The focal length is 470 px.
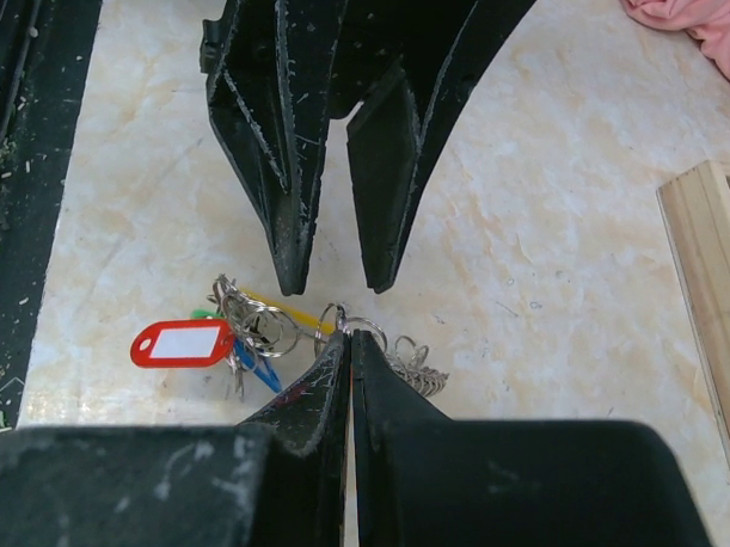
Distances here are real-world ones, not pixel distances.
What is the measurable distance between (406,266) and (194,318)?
0.457 ft

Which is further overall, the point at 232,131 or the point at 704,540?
the point at 232,131

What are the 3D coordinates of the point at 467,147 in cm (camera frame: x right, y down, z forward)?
(8.2, -10.1, 37.4)

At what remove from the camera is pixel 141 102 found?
0.30 meters

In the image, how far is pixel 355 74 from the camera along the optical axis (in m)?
0.18

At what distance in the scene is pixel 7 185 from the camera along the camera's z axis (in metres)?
0.27

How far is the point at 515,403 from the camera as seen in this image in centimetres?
30.8

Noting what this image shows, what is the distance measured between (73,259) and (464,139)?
286mm

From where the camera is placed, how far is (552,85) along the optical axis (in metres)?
0.44

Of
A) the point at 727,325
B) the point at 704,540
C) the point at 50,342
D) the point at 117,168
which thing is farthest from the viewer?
the point at 727,325

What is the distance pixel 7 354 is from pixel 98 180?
106mm

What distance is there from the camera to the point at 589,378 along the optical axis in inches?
13.14

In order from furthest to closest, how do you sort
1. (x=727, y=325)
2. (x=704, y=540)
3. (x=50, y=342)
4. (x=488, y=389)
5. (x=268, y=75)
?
1. (x=727, y=325)
2. (x=488, y=389)
3. (x=50, y=342)
4. (x=268, y=75)
5. (x=704, y=540)

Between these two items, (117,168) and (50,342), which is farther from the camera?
(117,168)

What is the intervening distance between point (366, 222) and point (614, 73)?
0.42 metres

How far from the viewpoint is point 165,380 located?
24.7 cm

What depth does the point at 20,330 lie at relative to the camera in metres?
0.25

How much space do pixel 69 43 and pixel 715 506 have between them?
55.3 cm

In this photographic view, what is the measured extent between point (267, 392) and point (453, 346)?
0.405 feet

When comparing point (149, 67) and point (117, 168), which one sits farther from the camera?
point (149, 67)

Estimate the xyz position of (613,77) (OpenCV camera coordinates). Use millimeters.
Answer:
(253, -200, 472)

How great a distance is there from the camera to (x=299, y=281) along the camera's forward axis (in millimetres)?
160

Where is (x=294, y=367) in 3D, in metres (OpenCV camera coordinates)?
(-0.041, 0.054, 0.270)
